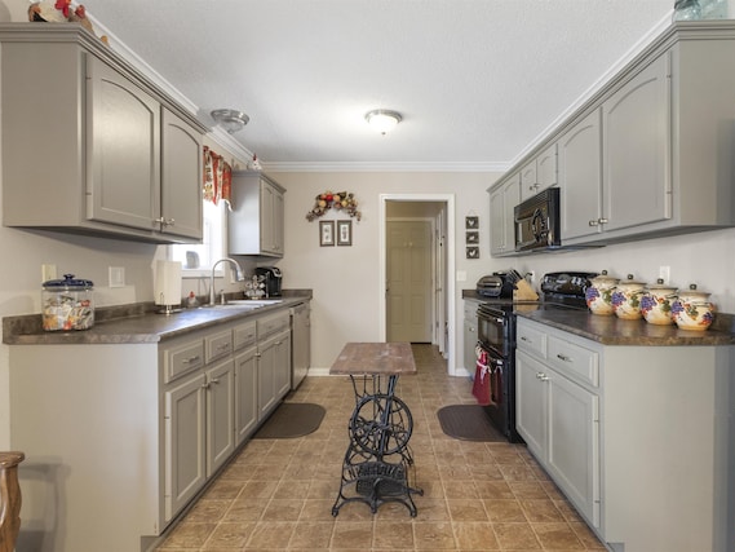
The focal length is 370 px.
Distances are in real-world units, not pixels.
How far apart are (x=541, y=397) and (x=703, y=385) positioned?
778 mm

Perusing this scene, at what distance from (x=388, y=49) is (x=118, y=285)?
6.81 feet

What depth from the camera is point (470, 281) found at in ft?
14.0

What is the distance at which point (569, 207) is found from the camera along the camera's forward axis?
2.38m

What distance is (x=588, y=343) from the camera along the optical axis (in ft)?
5.19

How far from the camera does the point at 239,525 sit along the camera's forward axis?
1.80m

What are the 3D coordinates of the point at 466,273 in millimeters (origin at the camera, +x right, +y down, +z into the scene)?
(1182, -31, 4281)

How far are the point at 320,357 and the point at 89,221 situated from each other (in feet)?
10.1

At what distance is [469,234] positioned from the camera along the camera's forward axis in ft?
14.0

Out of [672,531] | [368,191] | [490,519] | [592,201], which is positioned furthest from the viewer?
[368,191]

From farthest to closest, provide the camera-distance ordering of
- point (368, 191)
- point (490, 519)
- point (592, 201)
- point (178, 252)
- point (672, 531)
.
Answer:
point (368, 191) → point (178, 252) → point (592, 201) → point (490, 519) → point (672, 531)

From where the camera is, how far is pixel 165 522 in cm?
162

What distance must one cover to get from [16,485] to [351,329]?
3298 millimetres

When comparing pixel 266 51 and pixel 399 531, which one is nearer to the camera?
pixel 399 531

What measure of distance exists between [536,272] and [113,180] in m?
3.56

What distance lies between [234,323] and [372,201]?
97.5 inches

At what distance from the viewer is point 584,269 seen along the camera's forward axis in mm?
2837

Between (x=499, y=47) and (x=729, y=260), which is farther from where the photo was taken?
(x=499, y=47)

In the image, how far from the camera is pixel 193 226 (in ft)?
7.95

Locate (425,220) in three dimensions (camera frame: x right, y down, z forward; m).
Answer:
(1.04, -0.98, 6.42)

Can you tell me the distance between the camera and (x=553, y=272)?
3334mm

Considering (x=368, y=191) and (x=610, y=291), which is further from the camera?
(x=368, y=191)

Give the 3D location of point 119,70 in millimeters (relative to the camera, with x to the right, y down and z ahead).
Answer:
(-1130, -939, 1719)
